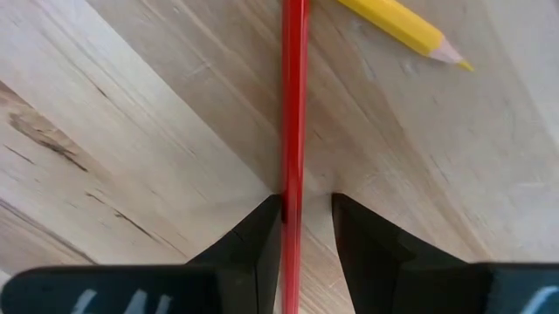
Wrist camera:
The distance separating the red pencil near column 293, row 104 from the fingertips is 4.1 centimetres.
